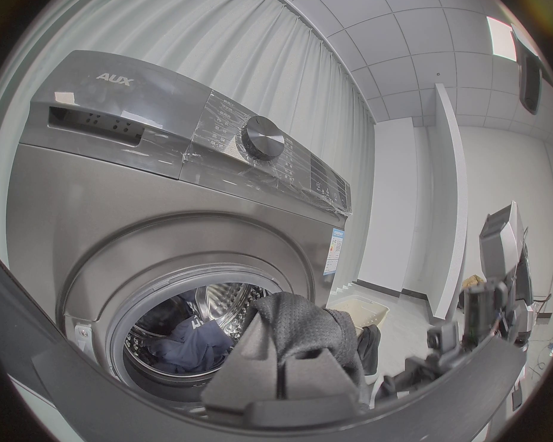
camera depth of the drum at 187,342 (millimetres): 302
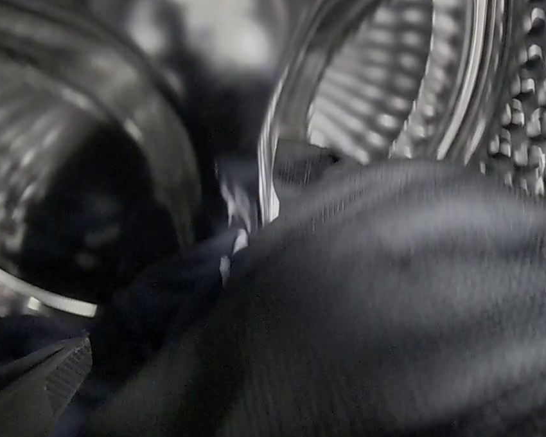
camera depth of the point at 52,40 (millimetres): 131
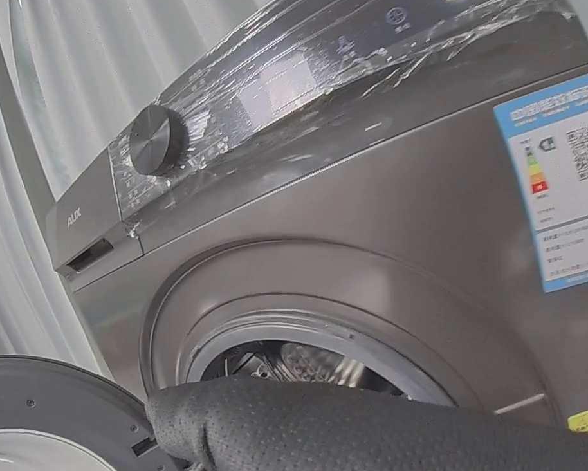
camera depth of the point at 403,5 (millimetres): 169
